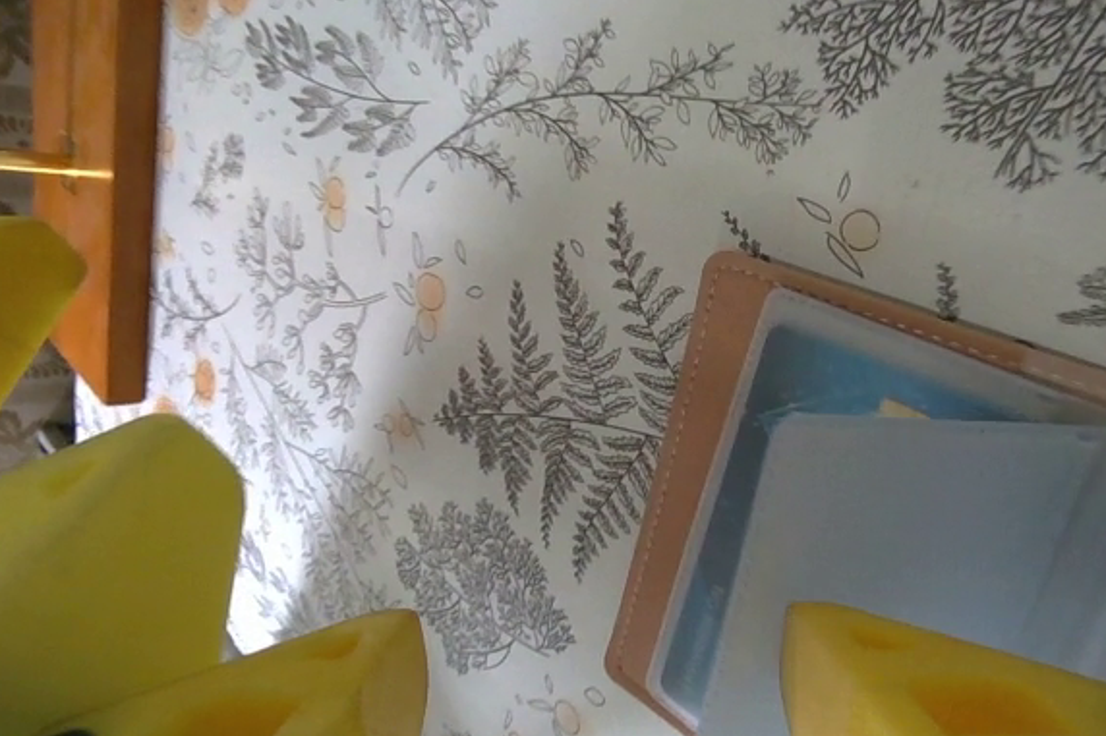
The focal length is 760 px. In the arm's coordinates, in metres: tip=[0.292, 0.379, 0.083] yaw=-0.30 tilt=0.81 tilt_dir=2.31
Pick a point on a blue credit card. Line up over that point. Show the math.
Blue credit card: at (811, 373)
Going straight down, the gripper lands at: (839, 521)
Gap right in the picture ≈ -0.004 m
Gap up in the picture ≈ 0.028 m
Picture right, in the arm's axes = (cos(yaw), sin(yaw)) = (cos(-0.30), sin(-0.30)) = (0.955, -0.296)
Picture up, in the arm's axes = (-sin(yaw), cos(yaw)) = (0.296, 0.955)
Move = gap right × picture right + gap up × picture up = -0.004 × (0.955, -0.296) + 0.028 × (0.296, 0.955) = (0.004, 0.028) m
Target = tip + move = (0.292, 0.379) + (0.004, 0.028) = (0.296, 0.407) m
Length of the move = √(0.004² + 0.028²) = 0.028 m
Lined up already (within 0.02 m)? 0.028 ≥ 0.02, so no
